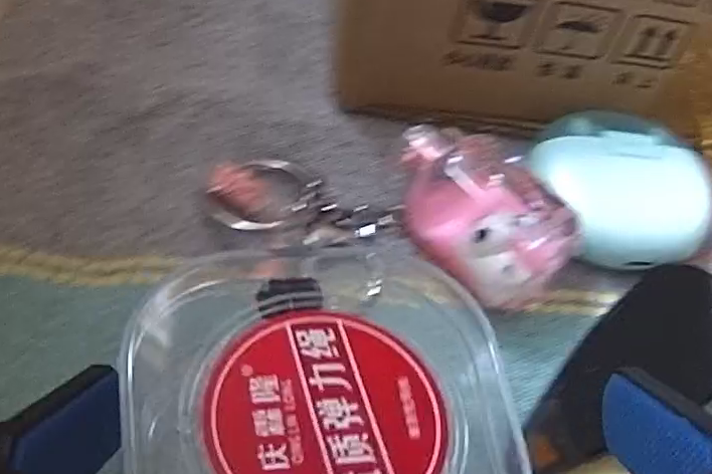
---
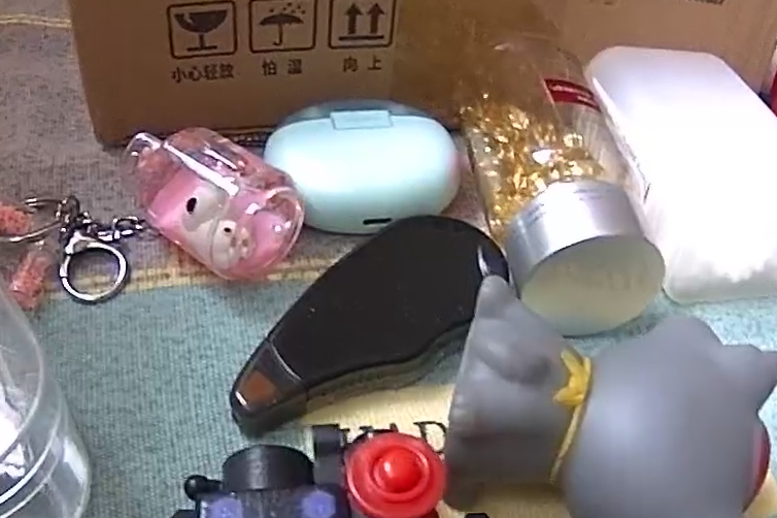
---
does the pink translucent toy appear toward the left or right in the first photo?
right
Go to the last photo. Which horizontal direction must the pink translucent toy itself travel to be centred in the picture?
right
